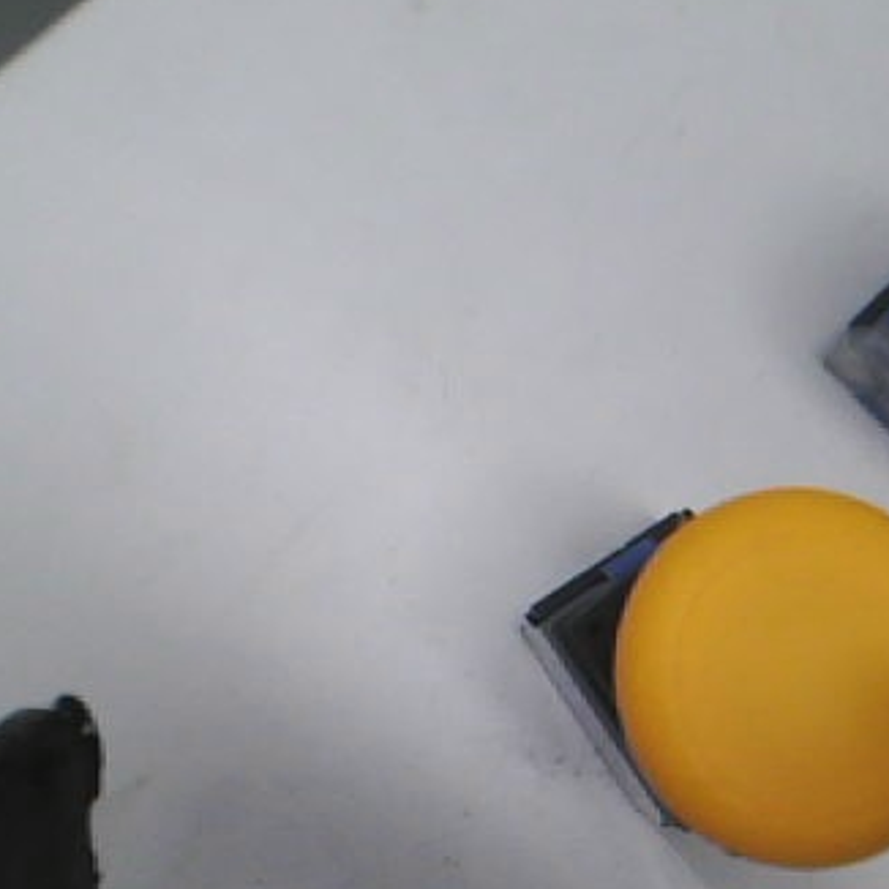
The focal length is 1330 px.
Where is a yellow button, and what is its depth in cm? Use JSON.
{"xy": [797, 674], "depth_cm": 13.5}
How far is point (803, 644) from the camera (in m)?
0.14
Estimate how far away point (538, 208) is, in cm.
21.7
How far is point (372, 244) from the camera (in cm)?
21.2
